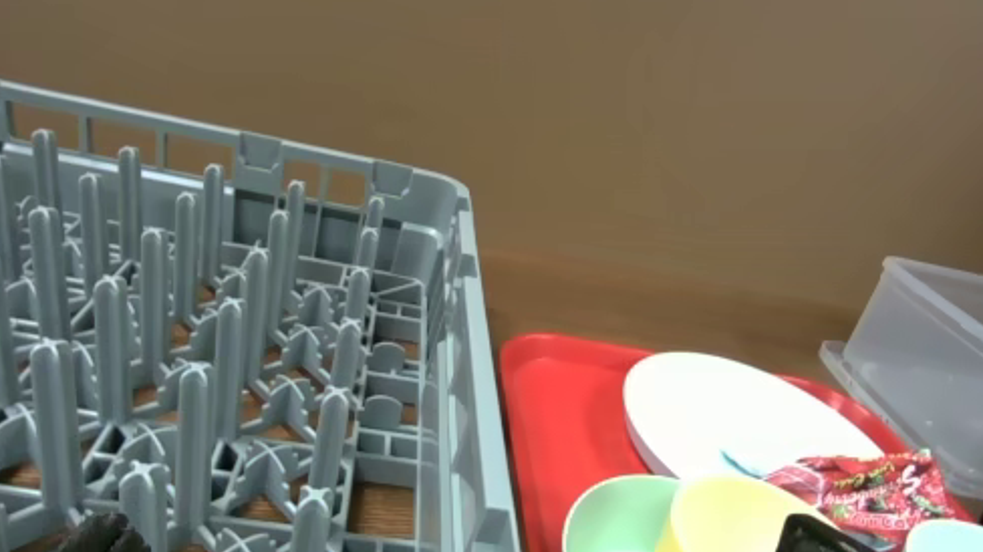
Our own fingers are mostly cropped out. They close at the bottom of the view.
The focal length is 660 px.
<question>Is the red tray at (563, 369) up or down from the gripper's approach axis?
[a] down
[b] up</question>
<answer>a</answer>
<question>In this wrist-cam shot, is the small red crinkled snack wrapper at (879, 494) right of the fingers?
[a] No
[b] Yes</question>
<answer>b</answer>
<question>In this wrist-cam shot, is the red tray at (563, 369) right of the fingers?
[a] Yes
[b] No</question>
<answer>a</answer>
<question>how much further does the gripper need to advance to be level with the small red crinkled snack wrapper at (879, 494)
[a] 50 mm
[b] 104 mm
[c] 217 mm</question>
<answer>c</answer>
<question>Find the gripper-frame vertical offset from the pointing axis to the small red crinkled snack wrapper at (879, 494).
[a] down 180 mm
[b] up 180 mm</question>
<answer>a</answer>
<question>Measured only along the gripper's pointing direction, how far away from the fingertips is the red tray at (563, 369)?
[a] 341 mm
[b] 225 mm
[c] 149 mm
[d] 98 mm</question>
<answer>a</answer>
